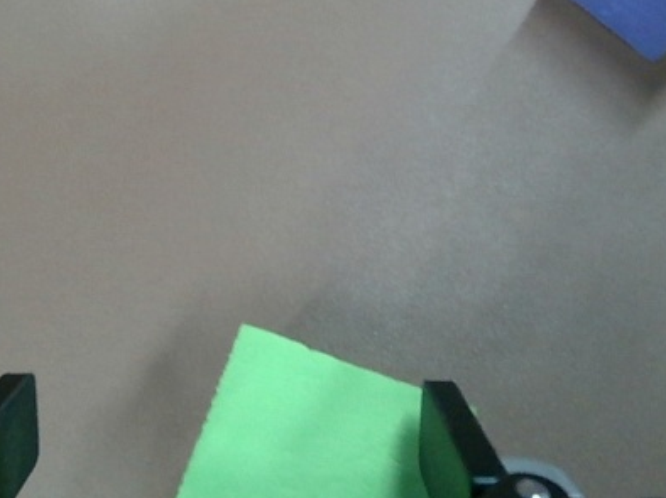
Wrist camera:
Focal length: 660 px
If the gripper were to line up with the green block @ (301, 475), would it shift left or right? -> right
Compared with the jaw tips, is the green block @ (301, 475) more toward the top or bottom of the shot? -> bottom
